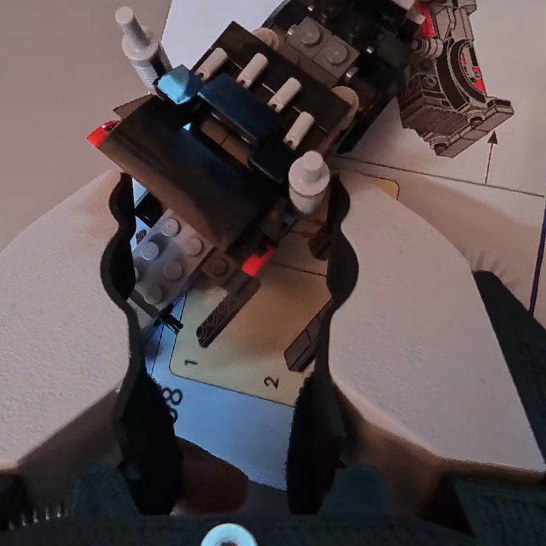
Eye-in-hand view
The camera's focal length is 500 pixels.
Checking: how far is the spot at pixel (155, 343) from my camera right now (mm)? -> Approx. 146 mm
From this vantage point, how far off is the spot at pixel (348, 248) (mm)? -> Approx. 99 mm
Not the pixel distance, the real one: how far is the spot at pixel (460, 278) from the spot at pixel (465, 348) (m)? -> Approx. 0.017 m
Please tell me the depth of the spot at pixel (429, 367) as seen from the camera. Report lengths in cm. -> Approx. 7.8 cm
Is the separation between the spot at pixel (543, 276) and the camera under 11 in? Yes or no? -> Yes
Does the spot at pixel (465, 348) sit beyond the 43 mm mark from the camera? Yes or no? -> Yes
